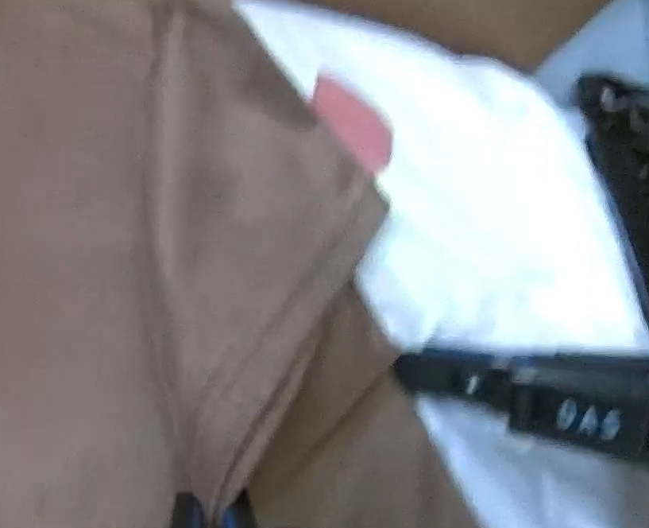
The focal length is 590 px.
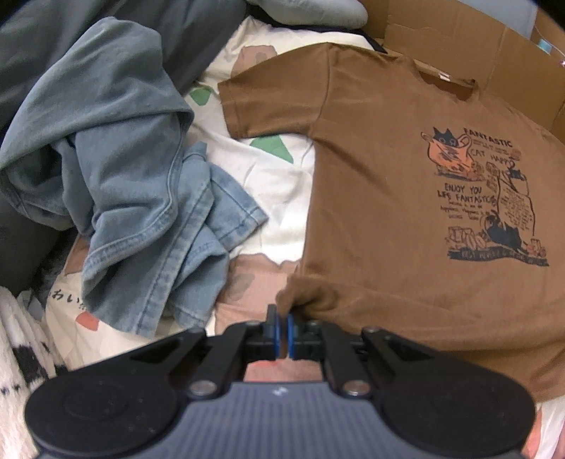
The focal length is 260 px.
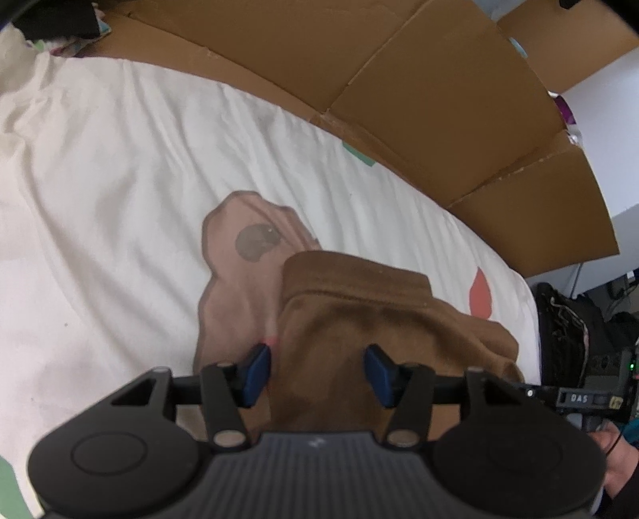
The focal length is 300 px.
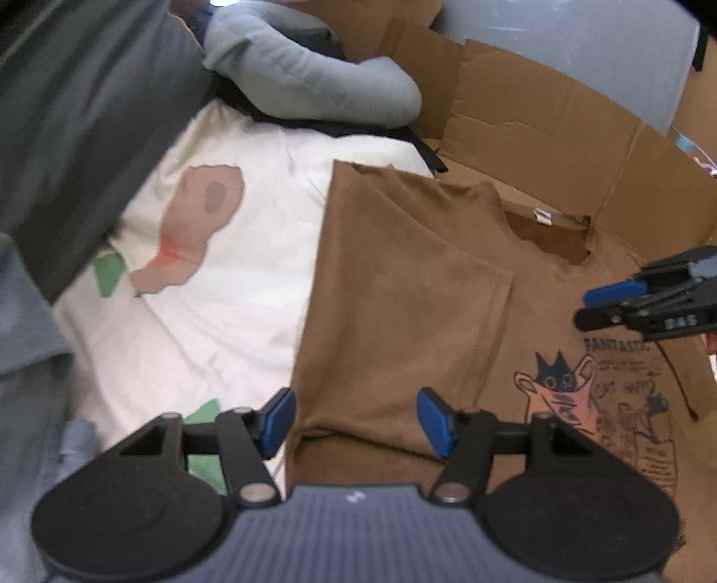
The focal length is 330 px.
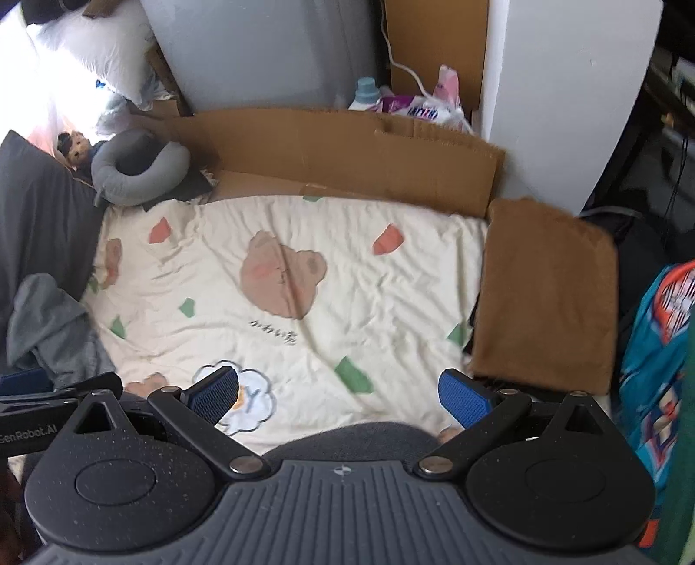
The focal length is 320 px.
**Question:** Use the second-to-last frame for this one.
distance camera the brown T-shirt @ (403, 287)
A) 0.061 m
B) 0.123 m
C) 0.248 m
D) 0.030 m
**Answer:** C)

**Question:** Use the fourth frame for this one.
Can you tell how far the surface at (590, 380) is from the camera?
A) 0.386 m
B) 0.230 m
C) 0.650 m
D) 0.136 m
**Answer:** B)

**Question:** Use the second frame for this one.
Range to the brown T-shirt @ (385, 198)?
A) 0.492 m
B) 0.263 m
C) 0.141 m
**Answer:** B)

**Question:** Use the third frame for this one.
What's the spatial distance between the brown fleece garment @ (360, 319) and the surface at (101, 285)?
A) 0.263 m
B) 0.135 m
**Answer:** B)

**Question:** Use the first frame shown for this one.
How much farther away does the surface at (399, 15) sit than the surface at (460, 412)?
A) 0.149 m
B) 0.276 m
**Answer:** A)

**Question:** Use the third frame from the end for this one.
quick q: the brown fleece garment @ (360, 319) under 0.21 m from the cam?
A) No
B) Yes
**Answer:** B)

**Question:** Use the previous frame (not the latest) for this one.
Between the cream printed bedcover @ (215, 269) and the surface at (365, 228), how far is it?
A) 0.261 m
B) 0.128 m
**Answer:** B)

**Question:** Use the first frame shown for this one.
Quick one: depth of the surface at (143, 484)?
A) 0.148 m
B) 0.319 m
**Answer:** A)

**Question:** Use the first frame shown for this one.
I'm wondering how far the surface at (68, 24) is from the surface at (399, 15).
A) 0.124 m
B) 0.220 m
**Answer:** B)

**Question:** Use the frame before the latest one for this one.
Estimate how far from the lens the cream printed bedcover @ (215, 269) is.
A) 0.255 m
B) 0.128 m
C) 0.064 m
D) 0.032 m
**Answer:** A)

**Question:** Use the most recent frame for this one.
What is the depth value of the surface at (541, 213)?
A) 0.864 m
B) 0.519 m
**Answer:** B)

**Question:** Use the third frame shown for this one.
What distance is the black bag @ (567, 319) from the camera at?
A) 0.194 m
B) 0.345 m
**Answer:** B)

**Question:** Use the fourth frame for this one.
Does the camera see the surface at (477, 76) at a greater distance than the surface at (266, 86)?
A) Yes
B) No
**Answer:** A)

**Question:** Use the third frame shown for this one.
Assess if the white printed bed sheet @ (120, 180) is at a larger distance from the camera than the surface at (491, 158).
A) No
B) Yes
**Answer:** A)

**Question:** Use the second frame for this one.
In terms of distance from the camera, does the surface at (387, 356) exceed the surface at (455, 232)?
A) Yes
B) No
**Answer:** B)

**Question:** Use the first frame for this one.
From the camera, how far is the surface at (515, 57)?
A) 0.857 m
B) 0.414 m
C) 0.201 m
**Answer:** B)

